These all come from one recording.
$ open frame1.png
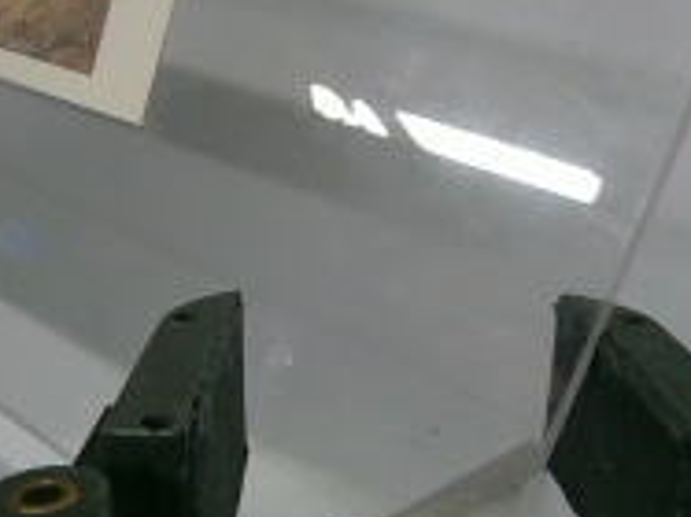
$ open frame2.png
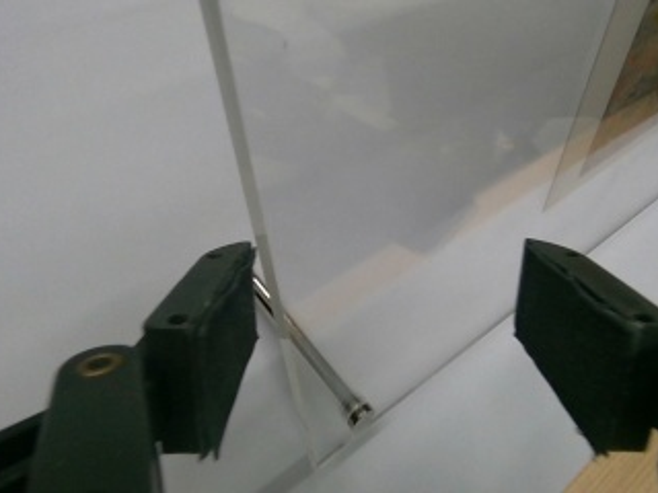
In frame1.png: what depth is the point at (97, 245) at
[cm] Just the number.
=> 21.3
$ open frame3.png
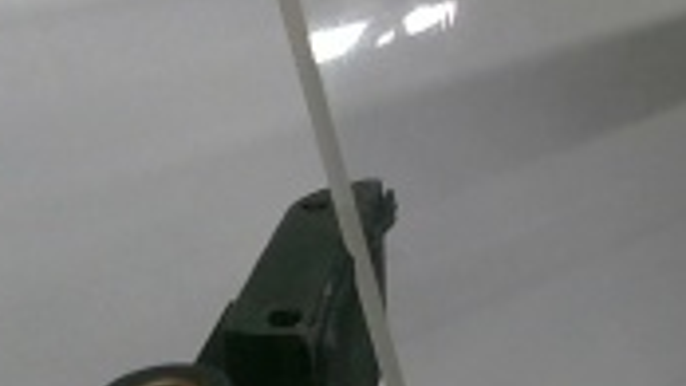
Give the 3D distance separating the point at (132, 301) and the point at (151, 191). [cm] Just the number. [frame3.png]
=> 2.4
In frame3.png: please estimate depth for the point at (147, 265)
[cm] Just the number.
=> 19.1
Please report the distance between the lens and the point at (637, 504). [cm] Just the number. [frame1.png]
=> 8.2
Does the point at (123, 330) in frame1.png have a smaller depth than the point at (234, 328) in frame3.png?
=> no
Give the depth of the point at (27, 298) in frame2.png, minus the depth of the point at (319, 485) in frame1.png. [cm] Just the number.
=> -2.3
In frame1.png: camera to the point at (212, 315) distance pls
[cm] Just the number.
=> 11.0
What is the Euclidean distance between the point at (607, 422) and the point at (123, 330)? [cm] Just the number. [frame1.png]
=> 13.6
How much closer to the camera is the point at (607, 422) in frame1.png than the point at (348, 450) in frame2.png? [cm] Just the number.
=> 3.4
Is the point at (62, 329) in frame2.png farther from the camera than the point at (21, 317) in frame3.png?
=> no
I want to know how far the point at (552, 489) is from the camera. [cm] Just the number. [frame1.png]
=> 15.2
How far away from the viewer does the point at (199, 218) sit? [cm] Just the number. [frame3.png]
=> 19.5
